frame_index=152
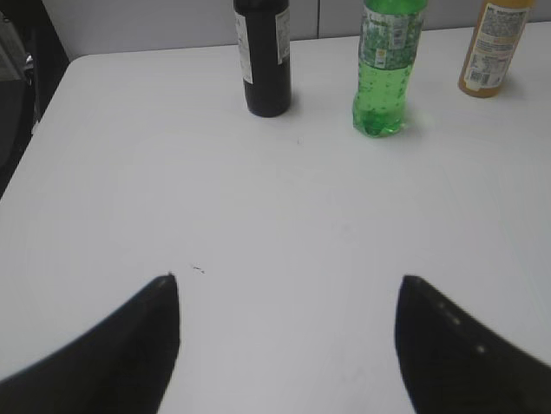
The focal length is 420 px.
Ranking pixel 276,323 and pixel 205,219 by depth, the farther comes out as pixel 205,219.
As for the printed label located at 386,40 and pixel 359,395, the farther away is the printed label located at 386,40.
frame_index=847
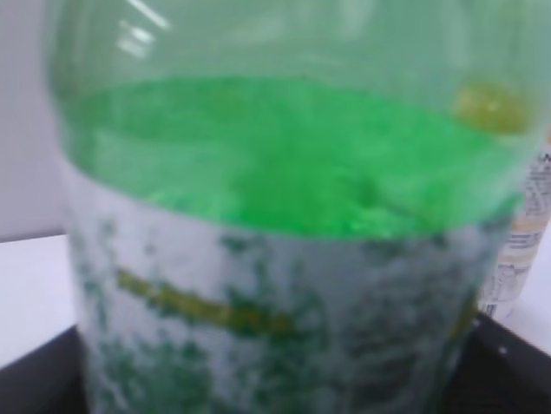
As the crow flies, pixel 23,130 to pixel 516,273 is 0.276 m.
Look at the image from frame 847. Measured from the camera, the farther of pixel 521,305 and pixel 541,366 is pixel 521,305.
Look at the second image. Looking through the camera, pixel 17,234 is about 0.238 m away.
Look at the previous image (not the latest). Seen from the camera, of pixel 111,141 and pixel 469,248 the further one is pixel 111,141.
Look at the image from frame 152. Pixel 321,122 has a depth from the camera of 0.507 m.
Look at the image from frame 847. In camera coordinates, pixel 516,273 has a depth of 0.191 m.
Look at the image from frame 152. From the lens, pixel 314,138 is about 0.488 m away.
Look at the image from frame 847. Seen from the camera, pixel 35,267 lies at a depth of 0.209 m.
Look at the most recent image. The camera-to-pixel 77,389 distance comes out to 0.068 m.
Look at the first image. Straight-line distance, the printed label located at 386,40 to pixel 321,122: 0.132 m.
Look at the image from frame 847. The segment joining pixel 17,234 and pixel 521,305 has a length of 0.269 m.
